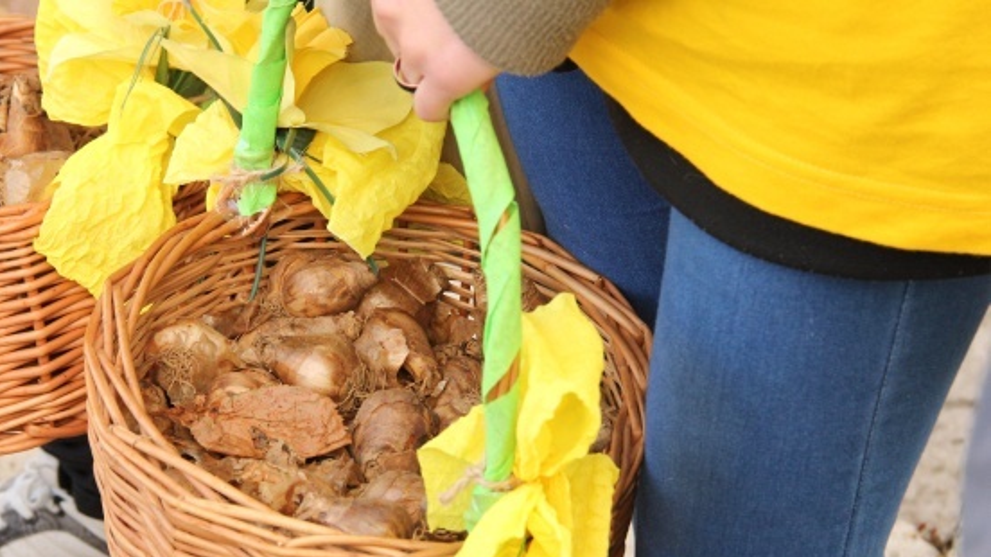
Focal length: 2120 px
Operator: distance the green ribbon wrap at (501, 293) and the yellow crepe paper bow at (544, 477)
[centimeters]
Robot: approximately 10.6 cm
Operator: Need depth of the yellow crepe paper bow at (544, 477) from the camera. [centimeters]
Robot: approximately 114.7 cm
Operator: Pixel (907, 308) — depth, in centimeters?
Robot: approximately 113.6 cm
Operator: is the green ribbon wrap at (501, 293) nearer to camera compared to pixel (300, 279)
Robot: yes
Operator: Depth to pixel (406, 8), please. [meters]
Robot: approximately 1.119 m
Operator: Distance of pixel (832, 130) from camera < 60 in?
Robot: yes
